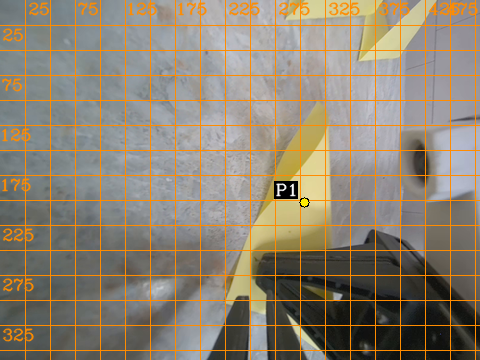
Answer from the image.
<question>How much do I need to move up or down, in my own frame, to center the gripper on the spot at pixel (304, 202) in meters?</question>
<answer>Up: 0.014 meters.</answer>
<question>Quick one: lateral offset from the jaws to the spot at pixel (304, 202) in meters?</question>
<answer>Right: 0.031 meters.</answer>
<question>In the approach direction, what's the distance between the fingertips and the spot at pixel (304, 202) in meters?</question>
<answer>About 0.061 meters.</answer>
